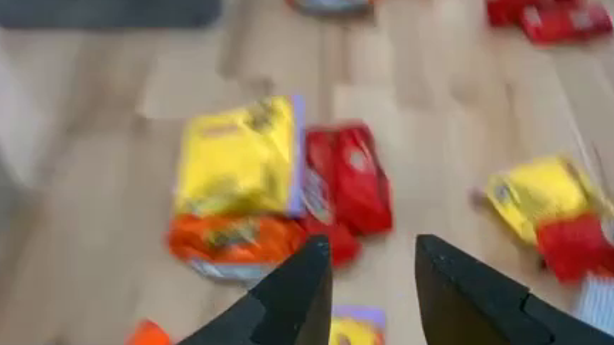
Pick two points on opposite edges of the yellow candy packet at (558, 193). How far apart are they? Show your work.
Real span ≈ 5.9 cm
Opposite edges: (501, 215), (590, 181)
Span in the image = √((590 - 501)² + (215 - 181)²) = 95 px
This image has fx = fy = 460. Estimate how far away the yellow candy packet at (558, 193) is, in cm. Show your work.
Distance from the camera = focal length × real span / span in the image = 460 × 5.9 / 95 = 28.6 cm
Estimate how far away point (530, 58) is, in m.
0.38
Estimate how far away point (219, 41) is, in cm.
35.6
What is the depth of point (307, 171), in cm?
26.2
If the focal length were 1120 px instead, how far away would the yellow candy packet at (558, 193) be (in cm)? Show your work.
Distance from the camera = focal length × real span / span in the image = 1120 × 5.9 / 95 = 69.6 cm
